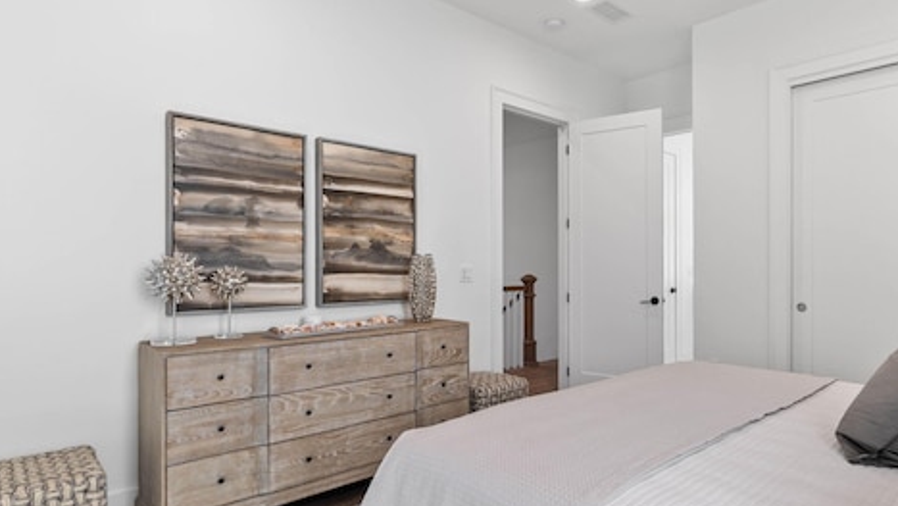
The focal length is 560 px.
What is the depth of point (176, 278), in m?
2.314
